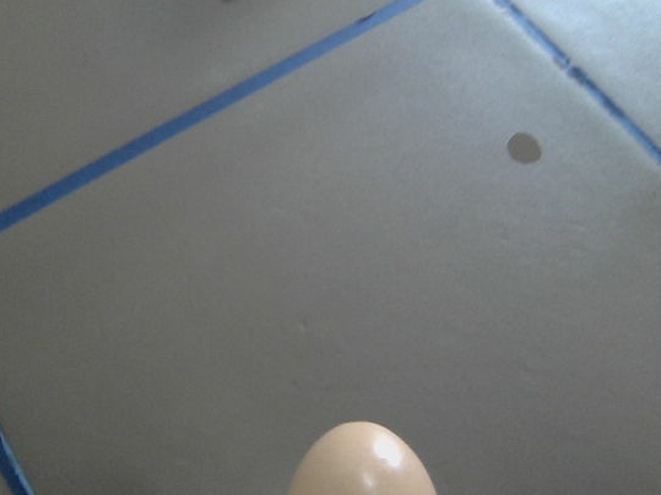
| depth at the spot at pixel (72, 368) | 26.7 cm |
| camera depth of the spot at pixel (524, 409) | 29.4 cm |
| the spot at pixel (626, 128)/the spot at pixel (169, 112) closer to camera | the spot at pixel (169, 112) |
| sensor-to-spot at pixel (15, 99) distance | 31.9 cm |
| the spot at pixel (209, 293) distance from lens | 29.2 cm |
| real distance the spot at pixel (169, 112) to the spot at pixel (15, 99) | 8.5 cm |
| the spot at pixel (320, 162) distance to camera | 33.5 cm |
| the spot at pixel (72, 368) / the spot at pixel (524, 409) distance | 22.5 cm |
